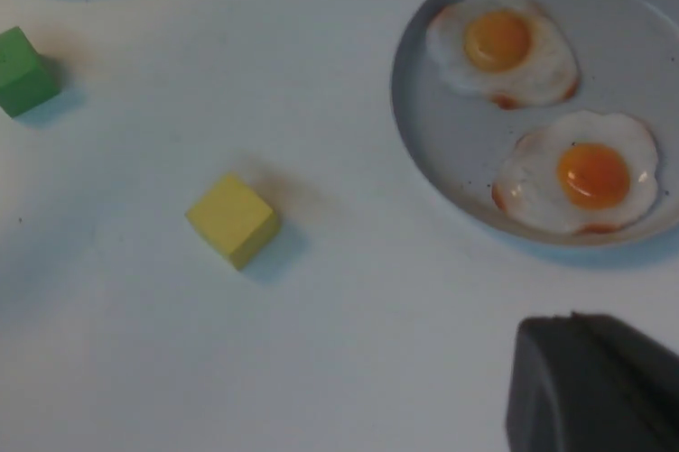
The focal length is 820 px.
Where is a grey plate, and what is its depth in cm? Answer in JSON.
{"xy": [662, 73], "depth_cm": 46.3}
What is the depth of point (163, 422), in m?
0.437
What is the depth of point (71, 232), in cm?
48.5
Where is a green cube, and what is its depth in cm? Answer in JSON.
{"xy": [20, 82], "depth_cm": 49.0}
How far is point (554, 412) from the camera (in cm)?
8.8
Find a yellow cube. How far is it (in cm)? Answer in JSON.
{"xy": [232, 217], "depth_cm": 43.4}
